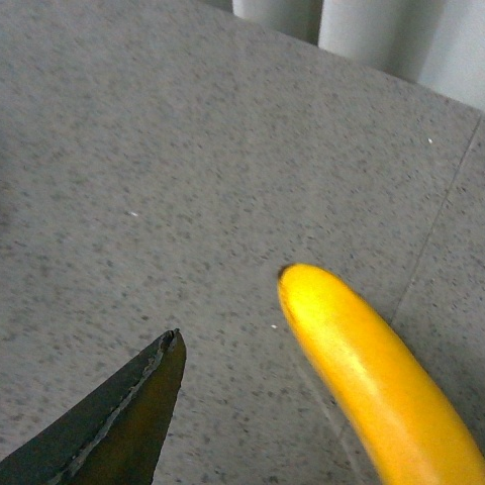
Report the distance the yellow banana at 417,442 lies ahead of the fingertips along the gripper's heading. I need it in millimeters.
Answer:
11 millimeters
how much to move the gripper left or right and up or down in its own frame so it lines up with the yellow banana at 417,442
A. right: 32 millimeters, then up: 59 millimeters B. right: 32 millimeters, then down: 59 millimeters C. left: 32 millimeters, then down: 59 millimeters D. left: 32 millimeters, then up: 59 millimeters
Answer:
B.
